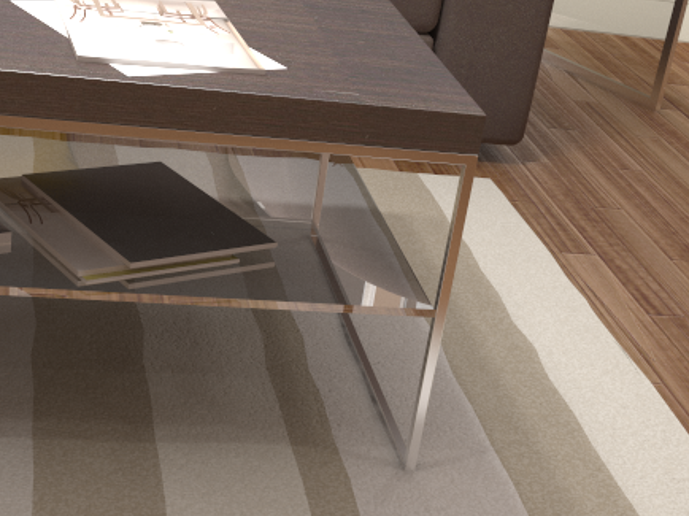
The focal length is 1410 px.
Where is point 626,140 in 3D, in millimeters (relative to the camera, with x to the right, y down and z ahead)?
(764, -317, 3832)

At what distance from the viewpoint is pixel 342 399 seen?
7.34 feet

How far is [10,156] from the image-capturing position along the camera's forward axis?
2264 mm

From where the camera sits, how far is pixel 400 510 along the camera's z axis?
1.97m

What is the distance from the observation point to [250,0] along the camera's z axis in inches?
87.2

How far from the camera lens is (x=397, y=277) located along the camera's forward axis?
206cm

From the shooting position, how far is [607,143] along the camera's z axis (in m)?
3.78

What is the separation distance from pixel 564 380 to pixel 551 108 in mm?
1709

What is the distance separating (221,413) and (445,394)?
1.27 ft

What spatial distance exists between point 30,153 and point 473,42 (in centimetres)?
133

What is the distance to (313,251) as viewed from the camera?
210cm

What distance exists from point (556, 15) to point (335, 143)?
9.05ft

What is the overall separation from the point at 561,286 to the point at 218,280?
1.04 m

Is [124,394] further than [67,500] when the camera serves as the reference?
Yes

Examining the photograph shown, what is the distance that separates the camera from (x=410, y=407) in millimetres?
2256

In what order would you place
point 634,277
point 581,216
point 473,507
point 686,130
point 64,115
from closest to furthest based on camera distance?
1. point 64,115
2. point 473,507
3. point 634,277
4. point 581,216
5. point 686,130

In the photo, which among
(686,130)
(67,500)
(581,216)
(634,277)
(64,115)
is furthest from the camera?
(686,130)

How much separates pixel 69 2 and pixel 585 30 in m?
2.61

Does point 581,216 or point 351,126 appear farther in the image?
point 581,216

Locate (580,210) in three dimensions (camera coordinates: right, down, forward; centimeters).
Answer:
(55, -11, 326)

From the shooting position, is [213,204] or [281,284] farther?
[213,204]

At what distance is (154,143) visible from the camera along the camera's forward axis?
2.42 m

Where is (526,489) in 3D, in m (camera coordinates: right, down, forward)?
(0.27, 0.34, 2.06)
